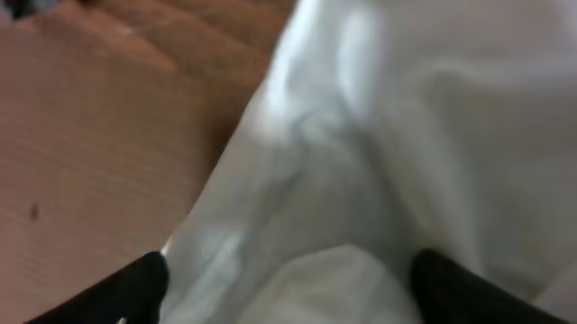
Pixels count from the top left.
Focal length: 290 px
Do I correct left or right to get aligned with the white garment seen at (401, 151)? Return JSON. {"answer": "right"}
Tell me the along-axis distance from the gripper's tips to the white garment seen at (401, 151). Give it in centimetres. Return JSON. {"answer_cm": 1.6}
